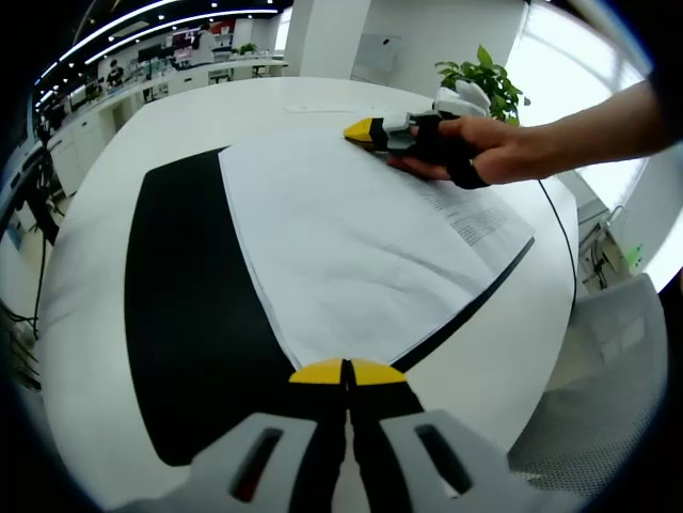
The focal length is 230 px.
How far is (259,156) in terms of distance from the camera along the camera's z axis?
0.793 ft

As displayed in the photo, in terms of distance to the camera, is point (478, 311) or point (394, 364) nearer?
point (394, 364)

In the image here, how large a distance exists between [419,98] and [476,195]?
3.396ft

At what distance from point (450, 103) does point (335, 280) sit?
0.235 meters

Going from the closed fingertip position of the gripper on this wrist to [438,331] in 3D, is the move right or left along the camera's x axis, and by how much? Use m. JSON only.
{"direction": "right", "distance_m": 0.064}

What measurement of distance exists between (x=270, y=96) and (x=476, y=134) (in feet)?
1.725

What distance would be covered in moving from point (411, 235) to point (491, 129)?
0.136 meters

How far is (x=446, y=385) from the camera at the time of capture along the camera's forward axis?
0.122 meters

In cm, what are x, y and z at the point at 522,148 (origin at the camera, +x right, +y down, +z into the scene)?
(16.3, -9.9, 13.9)

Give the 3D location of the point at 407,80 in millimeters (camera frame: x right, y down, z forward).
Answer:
(825, -2295, 2197)

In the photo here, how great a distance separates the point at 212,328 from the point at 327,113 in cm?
44.4

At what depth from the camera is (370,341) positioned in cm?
13.1

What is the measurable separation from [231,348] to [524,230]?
0.366 m

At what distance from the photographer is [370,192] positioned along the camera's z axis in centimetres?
22.3

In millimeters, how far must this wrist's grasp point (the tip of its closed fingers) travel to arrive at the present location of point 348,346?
12

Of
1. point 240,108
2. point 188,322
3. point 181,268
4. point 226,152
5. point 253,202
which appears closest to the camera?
point 188,322

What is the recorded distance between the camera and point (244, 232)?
0.549 feet

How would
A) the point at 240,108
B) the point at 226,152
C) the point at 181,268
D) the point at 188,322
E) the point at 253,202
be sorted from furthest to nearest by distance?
the point at 240,108, the point at 226,152, the point at 253,202, the point at 181,268, the point at 188,322

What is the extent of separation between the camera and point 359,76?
105.66 inches

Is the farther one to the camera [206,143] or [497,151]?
[206,143]

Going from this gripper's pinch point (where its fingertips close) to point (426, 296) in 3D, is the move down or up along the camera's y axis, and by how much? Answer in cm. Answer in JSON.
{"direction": "up", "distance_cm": 2.9}

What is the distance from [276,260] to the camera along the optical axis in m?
0.156

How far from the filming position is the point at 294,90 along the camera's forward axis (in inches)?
20.95

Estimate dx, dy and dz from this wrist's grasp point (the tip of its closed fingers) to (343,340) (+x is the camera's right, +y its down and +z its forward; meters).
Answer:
(-0.004, -0.008, 0.013)

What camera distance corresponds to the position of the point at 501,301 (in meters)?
0.176

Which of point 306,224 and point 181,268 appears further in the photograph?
point 306,224

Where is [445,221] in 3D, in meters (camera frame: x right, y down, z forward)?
(0.106, -0.036, 0.216)
